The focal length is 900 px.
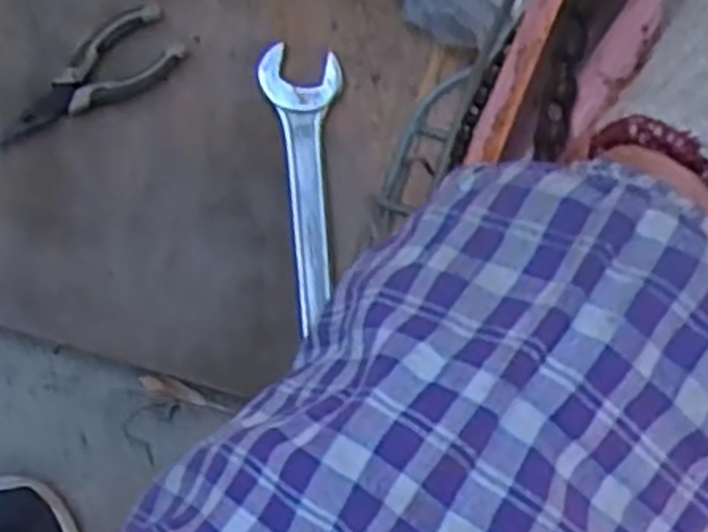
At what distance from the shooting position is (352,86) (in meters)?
0.712

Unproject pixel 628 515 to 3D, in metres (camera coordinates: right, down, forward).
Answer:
(0.050, 0.046, 0.171)

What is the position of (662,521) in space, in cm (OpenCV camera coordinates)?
(5.7, 4.8, 17.4)

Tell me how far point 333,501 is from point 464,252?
0.189 ft

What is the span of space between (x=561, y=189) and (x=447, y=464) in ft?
0.205

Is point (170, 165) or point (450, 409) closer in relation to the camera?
point (450, 409)

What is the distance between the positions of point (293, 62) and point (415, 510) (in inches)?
23.02

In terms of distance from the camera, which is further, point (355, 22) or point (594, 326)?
point (355, 22)

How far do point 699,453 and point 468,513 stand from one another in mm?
49

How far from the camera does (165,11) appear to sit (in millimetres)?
687

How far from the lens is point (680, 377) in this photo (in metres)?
0.172

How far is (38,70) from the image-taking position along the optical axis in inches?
26.44

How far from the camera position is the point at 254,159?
0.694m

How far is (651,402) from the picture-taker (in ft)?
0.558

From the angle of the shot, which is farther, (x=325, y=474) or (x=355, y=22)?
(x=355, y=22)

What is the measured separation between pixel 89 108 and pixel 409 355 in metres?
0.560

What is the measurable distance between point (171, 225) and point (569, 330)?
540mm

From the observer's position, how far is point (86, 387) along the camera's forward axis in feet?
2.194

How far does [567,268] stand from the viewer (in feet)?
0.573

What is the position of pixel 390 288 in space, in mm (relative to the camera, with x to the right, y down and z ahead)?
(7, 5, 186)

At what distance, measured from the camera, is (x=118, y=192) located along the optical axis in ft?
2.217
